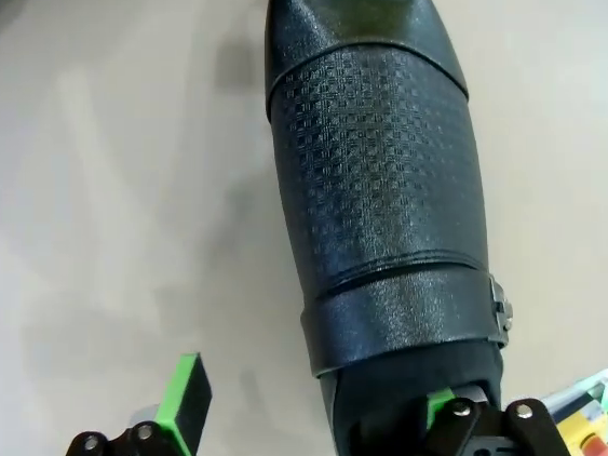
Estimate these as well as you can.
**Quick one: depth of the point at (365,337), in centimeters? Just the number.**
11.0

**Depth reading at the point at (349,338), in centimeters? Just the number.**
11.2

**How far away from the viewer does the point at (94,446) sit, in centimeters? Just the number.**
9.0

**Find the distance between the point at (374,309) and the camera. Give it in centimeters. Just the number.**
11.1

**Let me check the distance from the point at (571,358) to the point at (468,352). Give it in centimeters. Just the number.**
19.9

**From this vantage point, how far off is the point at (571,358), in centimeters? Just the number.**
22.9

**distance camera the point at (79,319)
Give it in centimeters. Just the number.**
19.5

